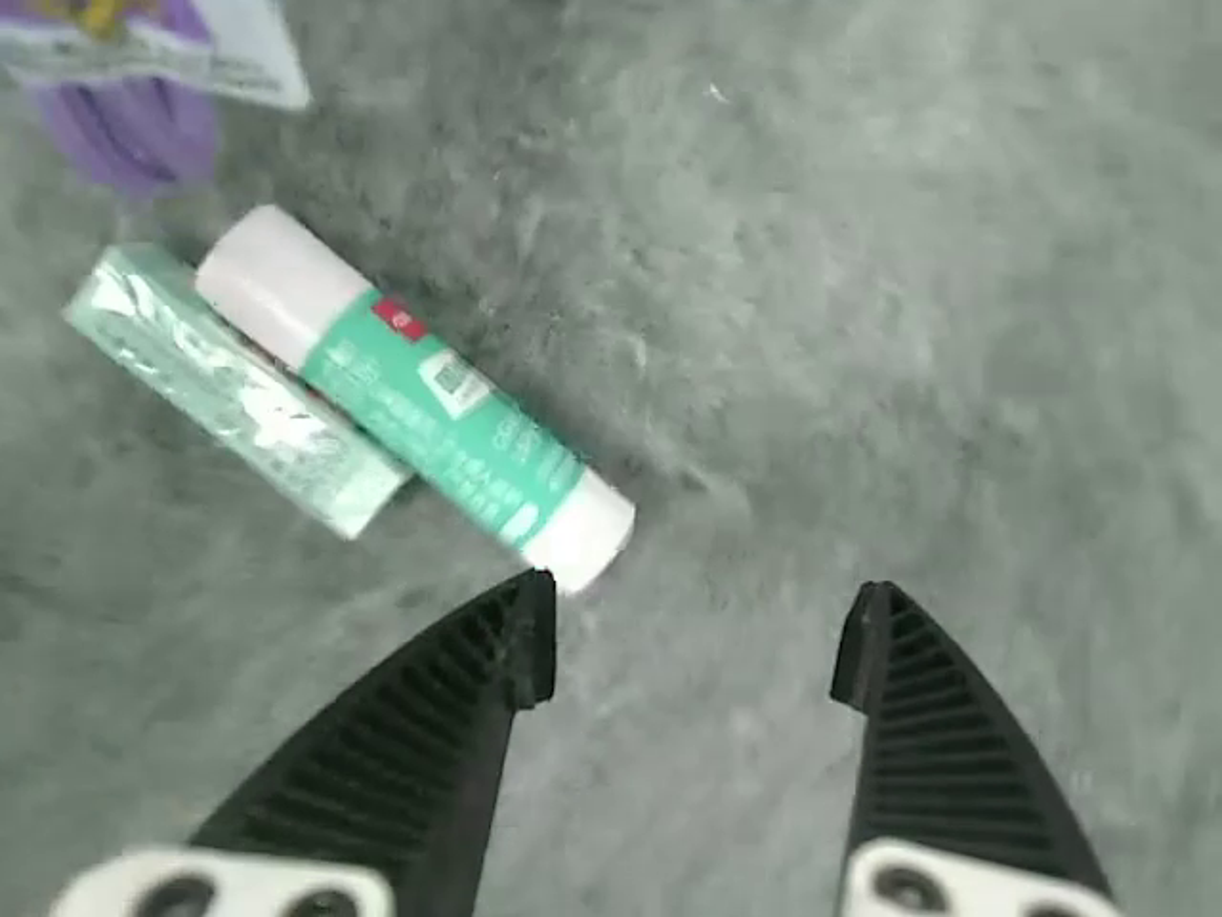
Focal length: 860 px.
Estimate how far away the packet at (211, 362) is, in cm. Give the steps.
Physical size ≈ 5.9 cm
Edges: (93, 267), (385, 503)
Size in the image = √((385 − 93)² + (503 − 267)²) = 375 px
Distance = focal length × physical size / size in the image = 860 × 5.9 / 375 = 13.5 cm
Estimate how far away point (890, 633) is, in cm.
11.8
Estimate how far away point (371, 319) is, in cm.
13.9
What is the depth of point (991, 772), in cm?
9.0
